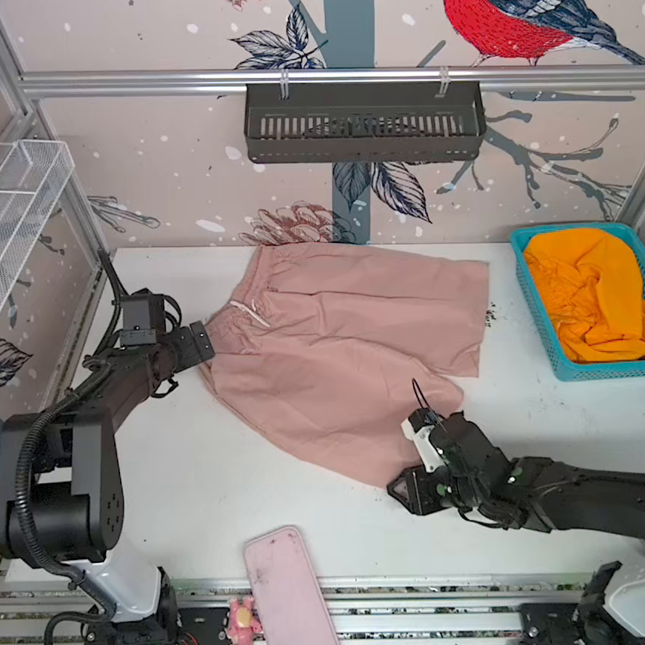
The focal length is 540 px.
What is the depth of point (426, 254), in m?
1.23
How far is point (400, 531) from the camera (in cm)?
84.2
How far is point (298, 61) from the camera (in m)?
0.95
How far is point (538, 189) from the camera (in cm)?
115.4
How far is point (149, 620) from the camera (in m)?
0.63
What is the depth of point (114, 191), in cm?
114.7
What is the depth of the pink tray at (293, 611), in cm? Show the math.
Edge pixels: (259, 621), (327, 601)
Physical size: about 9.6 cm
Size in the image = sqrt((327 - 259)^2 + (621 - 601)^2) = 71 px
Distance from the camera = focal length * physical size / size in the image = 540 * 9.6 / 71 = 73.0 cm
